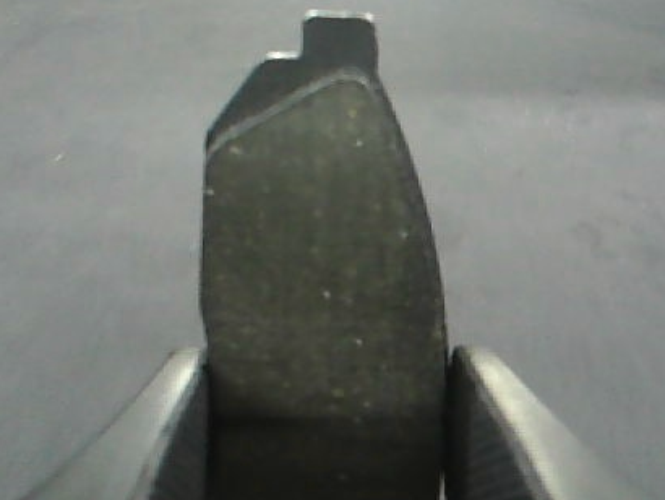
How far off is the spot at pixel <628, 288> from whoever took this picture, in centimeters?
51 cm, roughly.
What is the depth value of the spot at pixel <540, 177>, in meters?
The camera is 0.61 m from the spot at pixel <540, 177>.
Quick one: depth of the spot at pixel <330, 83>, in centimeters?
I'd say 11 cm.
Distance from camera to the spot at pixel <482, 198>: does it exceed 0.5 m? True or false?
True.
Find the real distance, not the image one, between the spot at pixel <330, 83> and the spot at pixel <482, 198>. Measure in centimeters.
Close to 49 cm.
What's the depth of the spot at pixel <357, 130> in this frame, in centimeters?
I'd say 12 cm.
